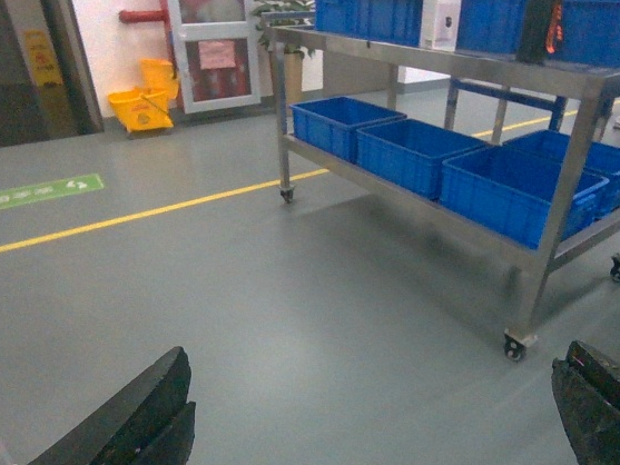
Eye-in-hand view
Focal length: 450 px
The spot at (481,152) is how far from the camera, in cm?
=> approximately 165.3 cm
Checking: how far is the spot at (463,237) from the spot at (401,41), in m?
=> approximately 0.766 m
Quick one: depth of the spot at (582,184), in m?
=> approximately 1.446 m
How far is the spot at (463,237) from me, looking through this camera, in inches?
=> approximately 58.1 in
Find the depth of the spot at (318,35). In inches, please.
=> approximately 74.4 in
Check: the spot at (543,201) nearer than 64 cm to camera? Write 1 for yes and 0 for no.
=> 0
